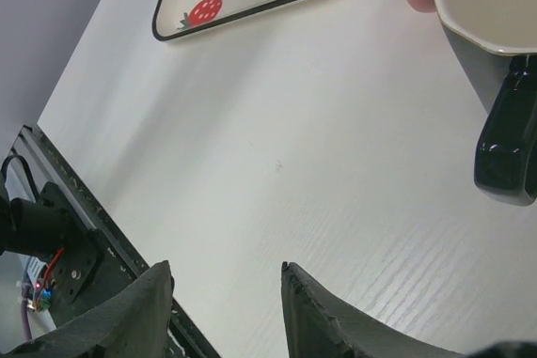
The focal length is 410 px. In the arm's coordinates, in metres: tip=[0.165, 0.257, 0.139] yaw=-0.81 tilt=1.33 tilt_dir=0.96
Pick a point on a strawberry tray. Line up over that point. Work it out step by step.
Strawberry tray: pixel (185, 16)
Where the gripper would land: (363, 314)
Gap right in the image ~ -0.156 m
Gap up in the image ~ 0.345 m
Image right, in the arm's axes = (cos(yaw), sin(yaw)) = (cos(-0.81), sin(-0.81)) = (0.689, -0.724)
Image up, in the arm's axes = (-sin(yaw), cos(yaw)) = (0.724, 0.689)
Move = gap right * image right + gap up * image up = -0.156 * (0.689, -0.724) + 0.345 * (0.724, 0.689) = (0.142, 0.351) m
Goal = tip + move = (0.165, 0.257) + (0.142, 0.351) = (0.307, 0.608) m
Distance to move = sqrt(0.142**2 + 0.351**2) = 0.379 m
Lined up to begin with (within 0.02 m)? 0.379 >= 0.02, so no
